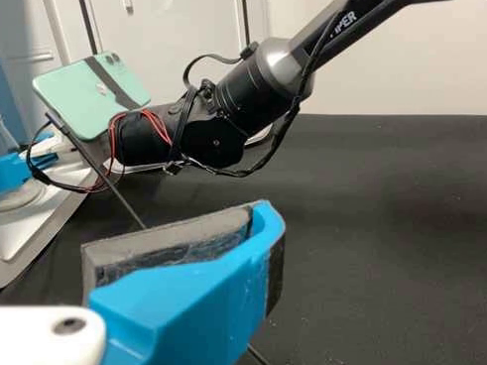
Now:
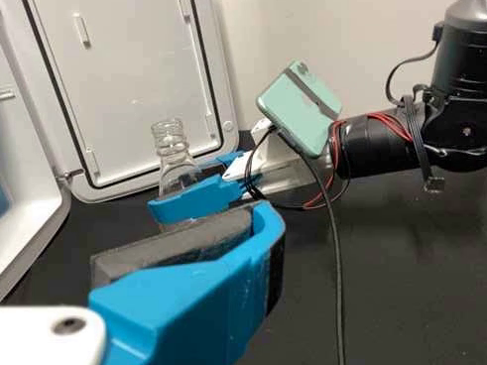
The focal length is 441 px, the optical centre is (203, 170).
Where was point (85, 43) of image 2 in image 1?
[128, 8]
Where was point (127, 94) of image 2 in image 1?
[165, 65]
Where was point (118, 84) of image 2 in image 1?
[157, 54]
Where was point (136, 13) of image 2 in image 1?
out of view
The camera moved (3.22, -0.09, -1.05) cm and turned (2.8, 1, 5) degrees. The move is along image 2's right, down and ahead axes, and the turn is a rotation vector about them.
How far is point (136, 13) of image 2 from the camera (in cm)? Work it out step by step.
Match in image 1: out of view, so can't triangulate
Depth by eye ≈ 58.5 cm
